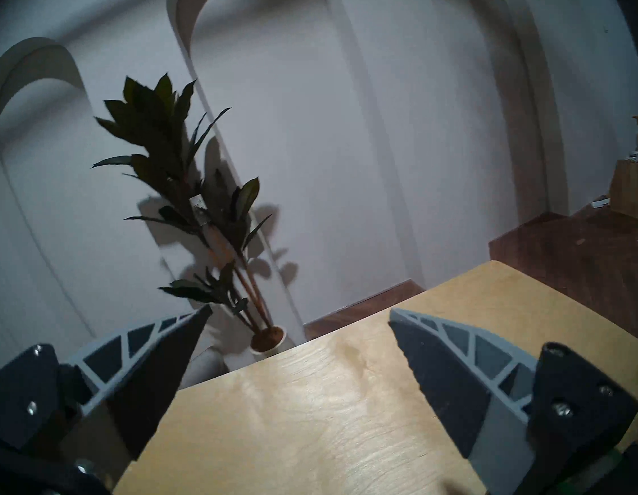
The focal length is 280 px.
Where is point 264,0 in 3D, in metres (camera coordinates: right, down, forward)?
(-0.268, -1.273, 1.208)

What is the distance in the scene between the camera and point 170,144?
0.954m

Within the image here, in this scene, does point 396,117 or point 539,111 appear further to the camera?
point 539,111

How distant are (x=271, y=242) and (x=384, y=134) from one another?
0.862 meters

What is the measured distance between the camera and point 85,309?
1.483 m

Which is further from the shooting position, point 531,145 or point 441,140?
point 531,145

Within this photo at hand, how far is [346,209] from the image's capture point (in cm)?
164.5

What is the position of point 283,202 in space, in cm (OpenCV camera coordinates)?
(-20.3, -25.5, 155.9)

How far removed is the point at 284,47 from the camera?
4.282 feet

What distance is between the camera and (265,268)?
1.461 meters

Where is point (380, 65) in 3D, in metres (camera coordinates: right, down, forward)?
(0.307, -0.885, 1.257)

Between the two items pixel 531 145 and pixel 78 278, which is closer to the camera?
pixel 78 278

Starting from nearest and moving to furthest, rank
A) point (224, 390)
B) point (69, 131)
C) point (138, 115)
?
point (224, 390) < point (138, 115) < point (69, 131)

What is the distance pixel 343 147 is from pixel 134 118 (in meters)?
1.045

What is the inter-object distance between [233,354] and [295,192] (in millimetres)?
1013

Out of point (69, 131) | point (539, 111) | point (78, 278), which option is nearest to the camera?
point (69, 131)

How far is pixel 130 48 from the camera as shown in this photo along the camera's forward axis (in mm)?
998

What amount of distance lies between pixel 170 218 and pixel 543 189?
8.244ft

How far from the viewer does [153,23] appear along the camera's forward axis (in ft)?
3.232

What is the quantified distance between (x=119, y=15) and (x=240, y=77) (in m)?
0.648

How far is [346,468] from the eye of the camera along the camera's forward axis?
293mm

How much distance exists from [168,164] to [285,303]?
93.1 cm

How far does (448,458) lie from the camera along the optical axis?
10.43 inches
